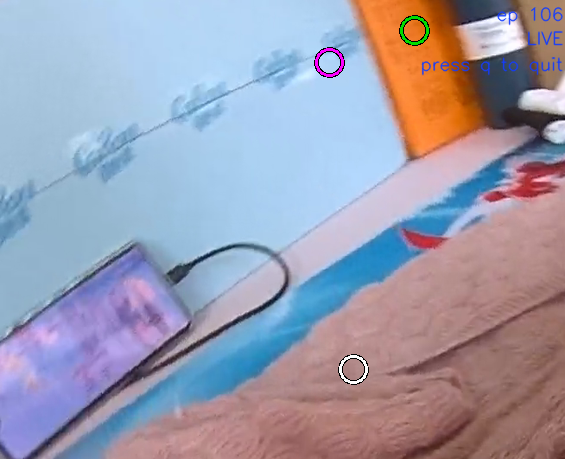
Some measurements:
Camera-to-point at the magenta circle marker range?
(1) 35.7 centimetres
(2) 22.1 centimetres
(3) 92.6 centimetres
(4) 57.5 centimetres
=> (4) 57.5 centimetres
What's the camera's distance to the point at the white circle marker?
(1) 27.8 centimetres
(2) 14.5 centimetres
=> (1) 27.8 centimetres
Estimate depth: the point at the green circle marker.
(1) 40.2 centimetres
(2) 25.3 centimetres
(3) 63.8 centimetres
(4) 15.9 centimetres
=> (3) 63.8 centimetres
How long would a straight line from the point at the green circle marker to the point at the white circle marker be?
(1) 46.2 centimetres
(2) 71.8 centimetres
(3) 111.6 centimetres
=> (1) 46.2 centimetres
